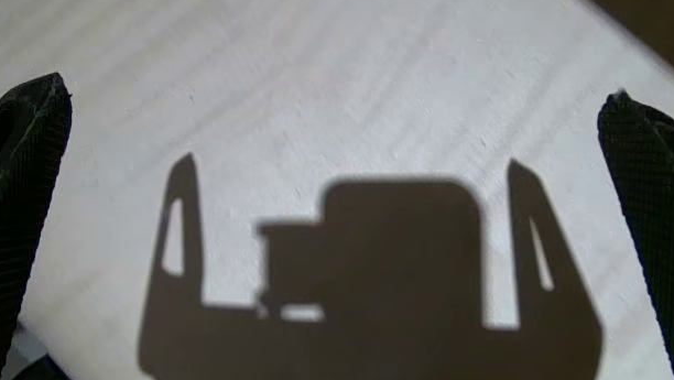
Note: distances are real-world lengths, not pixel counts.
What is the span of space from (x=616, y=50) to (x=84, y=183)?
0.173 metres

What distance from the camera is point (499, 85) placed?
22.4 cm

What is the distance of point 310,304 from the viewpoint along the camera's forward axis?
0.220 metres

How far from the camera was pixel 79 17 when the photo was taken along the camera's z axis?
23.3cm

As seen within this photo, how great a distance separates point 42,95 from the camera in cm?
10.5

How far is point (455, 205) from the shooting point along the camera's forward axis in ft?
0.725

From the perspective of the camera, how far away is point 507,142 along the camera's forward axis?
222mm

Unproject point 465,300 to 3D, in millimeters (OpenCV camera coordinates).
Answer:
(37, 32, 218)

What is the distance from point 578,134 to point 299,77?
87 millimetres

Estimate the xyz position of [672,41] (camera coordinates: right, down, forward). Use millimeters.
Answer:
(102, -46, 222)

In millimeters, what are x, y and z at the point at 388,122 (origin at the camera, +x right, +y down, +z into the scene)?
(16, -21, 224)

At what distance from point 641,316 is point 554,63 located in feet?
0.256

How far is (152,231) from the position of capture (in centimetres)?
22.5

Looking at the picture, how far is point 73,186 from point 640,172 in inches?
6.92

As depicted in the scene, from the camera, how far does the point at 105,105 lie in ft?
0.754

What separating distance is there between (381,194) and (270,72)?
5.3 cm

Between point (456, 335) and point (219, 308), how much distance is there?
7.1 cm

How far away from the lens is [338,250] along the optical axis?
0.727 ft
